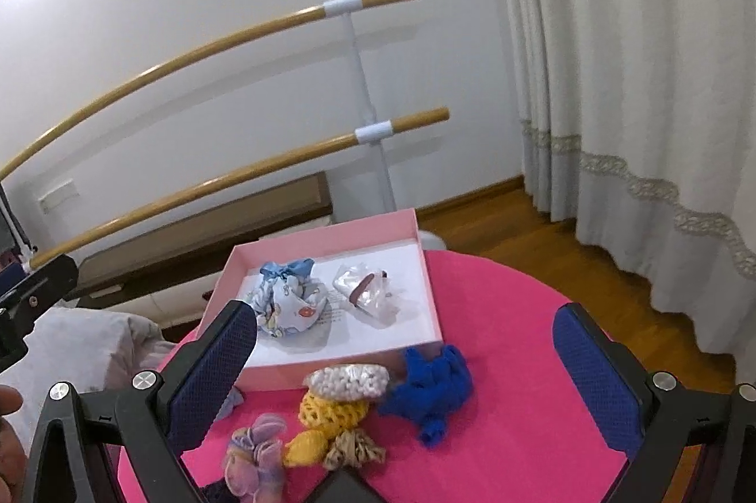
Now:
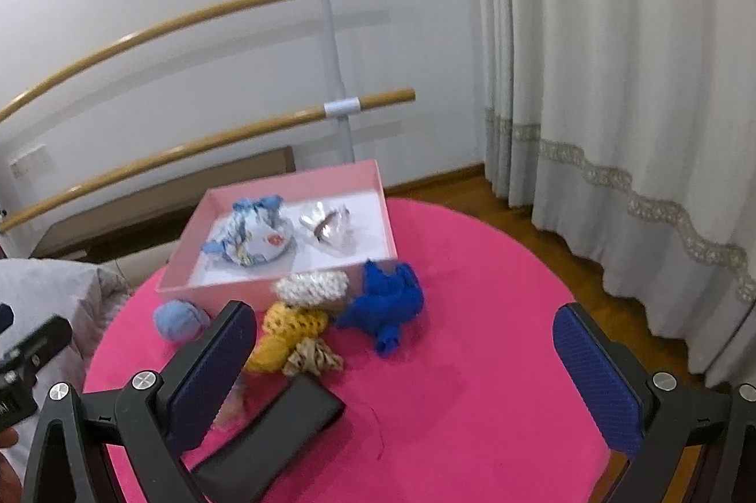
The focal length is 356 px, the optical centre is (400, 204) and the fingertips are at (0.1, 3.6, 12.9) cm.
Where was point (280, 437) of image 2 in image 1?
out of view
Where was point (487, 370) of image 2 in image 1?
[540, 459]
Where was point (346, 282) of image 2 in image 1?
[386, 378]
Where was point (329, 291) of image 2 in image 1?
[368, 388]
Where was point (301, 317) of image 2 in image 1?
[339, 408]
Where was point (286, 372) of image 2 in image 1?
[325, 466]
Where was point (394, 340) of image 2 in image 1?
[440, 433]
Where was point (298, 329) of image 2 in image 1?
[336, 422]
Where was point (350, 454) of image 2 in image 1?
out of view
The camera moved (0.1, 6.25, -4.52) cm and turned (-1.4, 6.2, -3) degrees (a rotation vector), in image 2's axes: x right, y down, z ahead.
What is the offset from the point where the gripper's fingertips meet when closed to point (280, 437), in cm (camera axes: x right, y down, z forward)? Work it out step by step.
In image 1: out of view, so can't triangulate
Estimated depth ≈ 21.6 cm
Right of the camera ≈ -9.1 cm
Down from the camera ≈ 17.6 cm
From the fingertips = (right, down, depth) − fingertips = (-9.1, 17.6, 21.6) − (0.1, 3.6, 12.9) = (-9.2, 14.0, 8.7) cm
Would closing now pinch that exact spot? no
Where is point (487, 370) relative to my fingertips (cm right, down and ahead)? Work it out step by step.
In image 1: (540, 459)
Lens distortion: too large to triangulate
Estimated depth ≈ 27.7 cm
Right of the camera ≈ 7.5 cm
Down from the camera ≈ 14.4 cm
From the fingertips = (right, down, depth) − fingertips = (7.5, 14.4, 27.7) − (0.1, 3.6, 12.9) = (7.4, 10.8, 14.8) cm
Would closing now pinch that exact spot? no
